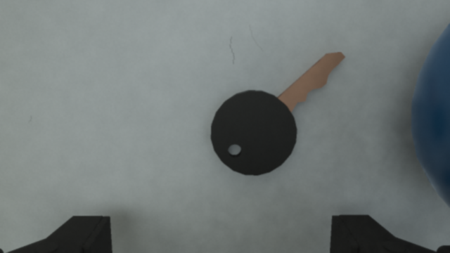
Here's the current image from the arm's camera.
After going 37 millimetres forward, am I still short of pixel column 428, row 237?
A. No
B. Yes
A

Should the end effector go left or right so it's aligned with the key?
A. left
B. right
B

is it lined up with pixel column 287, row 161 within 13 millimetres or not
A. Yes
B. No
B

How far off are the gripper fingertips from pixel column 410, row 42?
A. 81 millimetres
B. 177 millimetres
A

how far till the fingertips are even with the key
13 millimetres

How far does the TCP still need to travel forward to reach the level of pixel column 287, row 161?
16 millimetres

